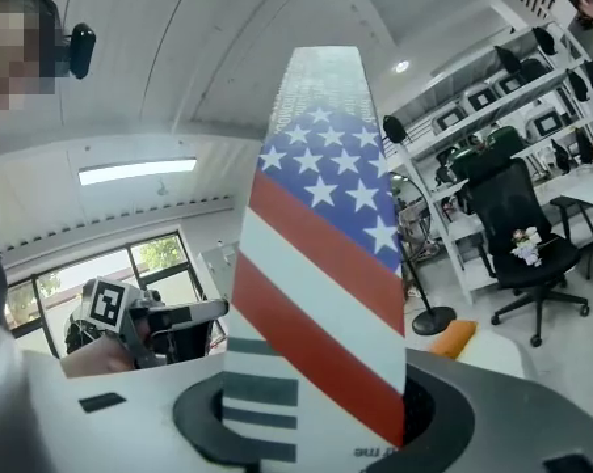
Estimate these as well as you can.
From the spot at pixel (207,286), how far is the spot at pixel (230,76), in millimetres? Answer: 2913
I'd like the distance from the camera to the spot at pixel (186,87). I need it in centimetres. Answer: 152.5
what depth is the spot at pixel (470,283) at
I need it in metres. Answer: 1.331
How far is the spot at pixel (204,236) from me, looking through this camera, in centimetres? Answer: 365.4
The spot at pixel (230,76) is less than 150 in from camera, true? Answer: Yes.
